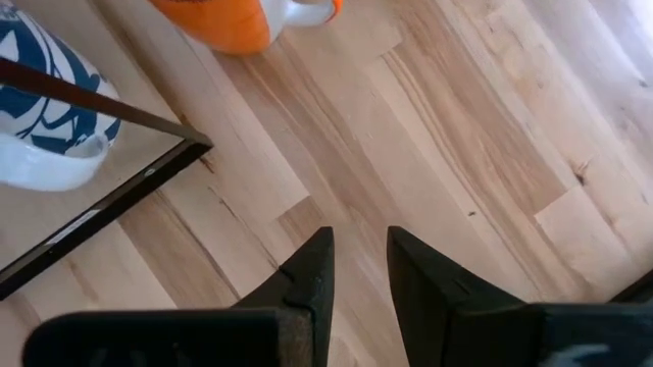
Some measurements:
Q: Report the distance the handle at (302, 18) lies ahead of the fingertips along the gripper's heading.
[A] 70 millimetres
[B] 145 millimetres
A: B
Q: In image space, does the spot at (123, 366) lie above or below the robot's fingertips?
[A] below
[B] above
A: A
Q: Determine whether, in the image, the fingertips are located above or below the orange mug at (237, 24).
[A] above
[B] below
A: B
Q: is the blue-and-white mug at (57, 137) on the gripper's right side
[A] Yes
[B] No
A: B
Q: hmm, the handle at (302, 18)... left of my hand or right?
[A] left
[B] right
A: A
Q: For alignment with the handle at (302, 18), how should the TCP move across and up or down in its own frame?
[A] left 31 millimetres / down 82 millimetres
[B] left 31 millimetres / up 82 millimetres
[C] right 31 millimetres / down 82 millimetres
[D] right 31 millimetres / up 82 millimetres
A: B
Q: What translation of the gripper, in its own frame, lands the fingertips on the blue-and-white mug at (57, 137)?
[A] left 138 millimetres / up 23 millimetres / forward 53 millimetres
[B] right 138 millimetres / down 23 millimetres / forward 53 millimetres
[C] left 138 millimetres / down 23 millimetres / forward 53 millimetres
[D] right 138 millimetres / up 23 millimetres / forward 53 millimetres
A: A
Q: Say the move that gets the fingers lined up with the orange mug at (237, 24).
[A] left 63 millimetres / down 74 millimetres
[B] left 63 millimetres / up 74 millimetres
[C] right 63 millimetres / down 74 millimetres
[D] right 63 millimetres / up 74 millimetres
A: B
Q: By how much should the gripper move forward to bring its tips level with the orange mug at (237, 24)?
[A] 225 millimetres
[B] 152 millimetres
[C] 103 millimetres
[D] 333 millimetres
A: C
